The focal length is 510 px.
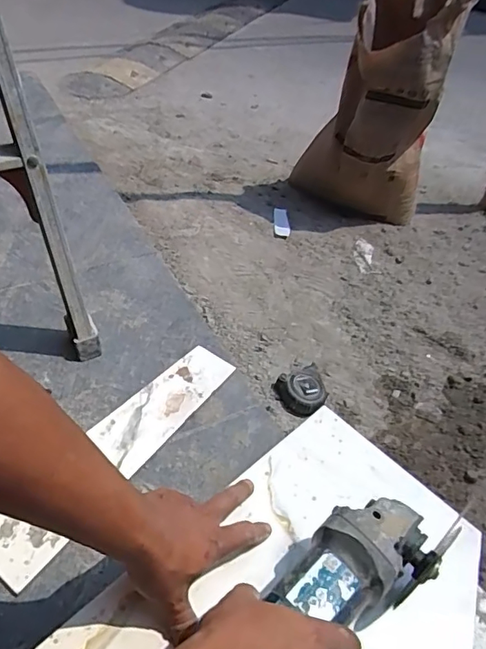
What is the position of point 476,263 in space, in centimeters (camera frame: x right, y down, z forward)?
(58.7, -15.6, 130.9)

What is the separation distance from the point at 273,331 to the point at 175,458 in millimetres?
334

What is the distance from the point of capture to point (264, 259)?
1.10m

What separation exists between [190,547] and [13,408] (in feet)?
0.71

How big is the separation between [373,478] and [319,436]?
0.07m

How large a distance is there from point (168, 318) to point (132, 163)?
0.79m

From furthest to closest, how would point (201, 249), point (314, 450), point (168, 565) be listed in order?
point (201, 249) → point (314, 450) → point (168, 565)

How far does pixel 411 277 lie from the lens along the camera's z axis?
1.21m

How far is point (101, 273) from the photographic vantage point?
923 millimetres

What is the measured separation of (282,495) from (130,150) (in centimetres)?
127.3

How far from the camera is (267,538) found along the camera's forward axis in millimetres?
515

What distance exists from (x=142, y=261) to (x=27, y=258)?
0.22 meters

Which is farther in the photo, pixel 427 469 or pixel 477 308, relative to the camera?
pixel 477 308

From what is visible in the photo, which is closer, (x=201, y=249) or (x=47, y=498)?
(x=47, y=498)

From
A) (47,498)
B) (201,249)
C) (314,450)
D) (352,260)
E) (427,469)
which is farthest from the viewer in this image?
(352,260)

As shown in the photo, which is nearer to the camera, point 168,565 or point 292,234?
point 168,565

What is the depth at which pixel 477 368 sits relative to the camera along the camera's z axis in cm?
97.8

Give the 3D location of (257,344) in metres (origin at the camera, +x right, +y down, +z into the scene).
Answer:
(0.023, 0.033, 0.885)

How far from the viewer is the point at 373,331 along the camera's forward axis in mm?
1015

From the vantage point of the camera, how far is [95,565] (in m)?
0.56

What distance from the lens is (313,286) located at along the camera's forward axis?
3.509 feet

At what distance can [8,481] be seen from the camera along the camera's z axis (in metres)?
0.31

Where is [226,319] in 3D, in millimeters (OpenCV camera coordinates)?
(-30, -11, 918)
